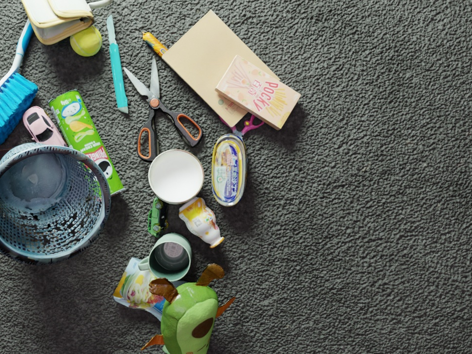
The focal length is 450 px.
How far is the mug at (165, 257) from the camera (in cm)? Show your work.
Edges: (186, 238), (155, 277)
Physical size: about 10.2 cm
Size in the image = sqrt((186 - 155)^2 + (277 - 238)^2) = 50 px
Distance from the camera = focal length * physical size / size in the image = 450 * 10.2 / 50 = 91.8 cm
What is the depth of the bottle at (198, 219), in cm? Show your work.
Edges: (187, 201), (218, 244)
Physical size: about 11.1 cm
Size in the image = sqrt((218 - 187)^2 + (244 - 201)^2) = 53 px
Distance from the camera = focal length * physical size / size in the image = 450 * 11.1 / 53 = 94.2 cm
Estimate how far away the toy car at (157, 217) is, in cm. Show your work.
Edges: (158, 197), (157, 237)
Physical size: about 8.5 cm
Size in the image = sqrt((158 - 157)^2 + (237 - 197)^2) = 40 px
Distance from the camera = focal length * physical size / size in the image = 450 * 8.5 / 40 = 95.6 cm
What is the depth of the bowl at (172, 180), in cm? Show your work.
Edges: (147, 176), (204, 176)
Physical size: about 11.7 cm
Size in the image = 204 - 147 = 57 px
Distance from the camera = focal length * physical size / size in the image = 450 * 11.7 / 57 = 92.4 cm
